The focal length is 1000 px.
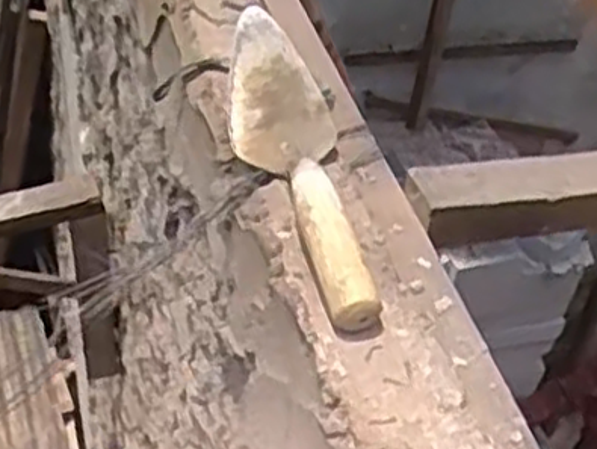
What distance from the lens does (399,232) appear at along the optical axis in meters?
0.807

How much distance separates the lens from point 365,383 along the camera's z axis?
65.3 cm

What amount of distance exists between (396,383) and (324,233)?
0.374 feet

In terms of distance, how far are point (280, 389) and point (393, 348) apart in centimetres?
9.4

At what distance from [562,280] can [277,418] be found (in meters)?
2.132

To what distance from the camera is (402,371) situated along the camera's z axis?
0.662m

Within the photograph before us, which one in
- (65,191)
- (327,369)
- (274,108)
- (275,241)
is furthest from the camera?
(65,191)

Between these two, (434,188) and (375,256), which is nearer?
(375,256)

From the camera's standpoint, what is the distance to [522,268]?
2.683 metres

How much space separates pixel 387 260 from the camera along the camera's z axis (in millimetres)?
760

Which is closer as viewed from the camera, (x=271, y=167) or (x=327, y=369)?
(x=327, y=369)

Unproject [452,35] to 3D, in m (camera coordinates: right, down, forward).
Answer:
(0.423, -0.518, 2.709)

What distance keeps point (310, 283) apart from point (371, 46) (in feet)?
7.049

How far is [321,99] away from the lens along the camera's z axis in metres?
0.834

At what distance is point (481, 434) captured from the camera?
63.3 centimetres

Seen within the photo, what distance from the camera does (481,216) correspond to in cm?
82.8

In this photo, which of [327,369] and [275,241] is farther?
[275,241]

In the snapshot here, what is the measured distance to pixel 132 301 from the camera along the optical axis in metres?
1.605

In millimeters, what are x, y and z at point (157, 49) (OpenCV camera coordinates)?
(-145, -181, 1019)

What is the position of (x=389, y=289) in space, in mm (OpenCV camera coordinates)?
(65, 47, 721)

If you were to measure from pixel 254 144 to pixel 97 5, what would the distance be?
2.962 feet

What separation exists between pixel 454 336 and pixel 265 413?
0.151m

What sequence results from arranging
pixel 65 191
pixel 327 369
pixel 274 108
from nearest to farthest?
pixel 327 369
pixel 274 108
pixel 65 191
